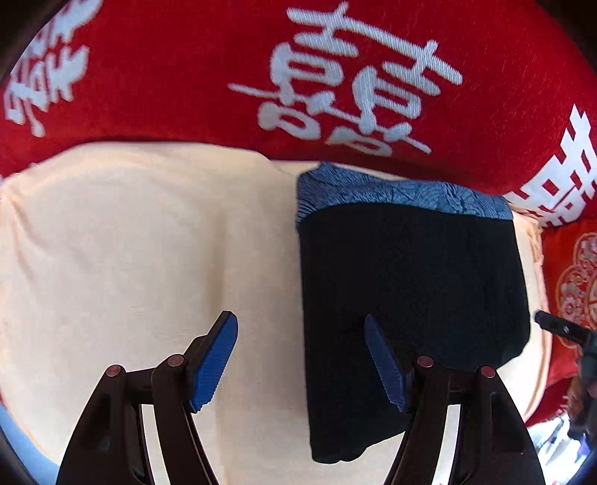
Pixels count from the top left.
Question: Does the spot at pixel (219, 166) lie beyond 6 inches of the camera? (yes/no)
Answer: Yes

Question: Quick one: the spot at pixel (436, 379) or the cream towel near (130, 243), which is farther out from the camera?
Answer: The cream towel near (130, 243)

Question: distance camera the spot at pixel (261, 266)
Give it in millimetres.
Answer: 224 millimetres

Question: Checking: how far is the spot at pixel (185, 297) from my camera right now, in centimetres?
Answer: 20.0 centimetres

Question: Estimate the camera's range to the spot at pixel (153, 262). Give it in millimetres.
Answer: 200 millimetres

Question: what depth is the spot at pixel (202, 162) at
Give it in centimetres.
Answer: 22.8 centimetres

